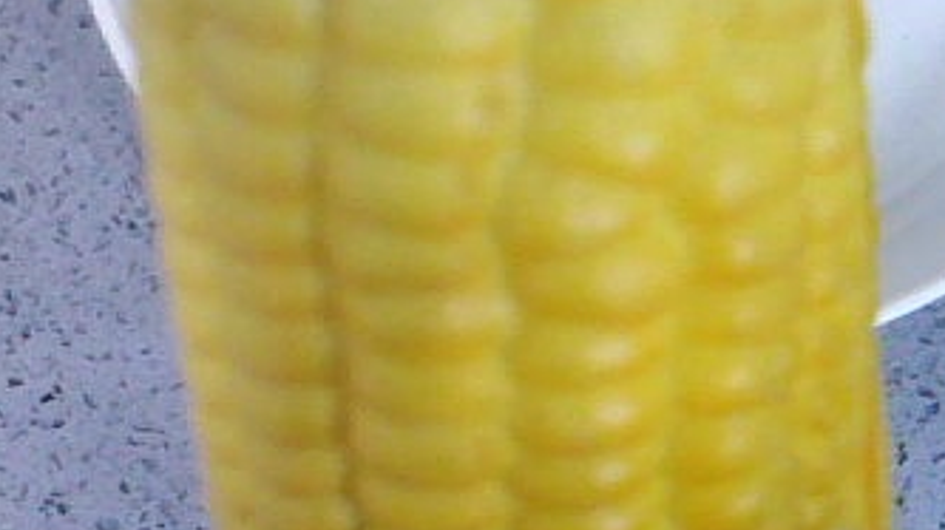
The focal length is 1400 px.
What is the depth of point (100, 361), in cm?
25.8
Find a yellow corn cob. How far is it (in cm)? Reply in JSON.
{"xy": [500, 32], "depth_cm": 7.0}
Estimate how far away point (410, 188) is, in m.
0.072
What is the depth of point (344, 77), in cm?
7.1
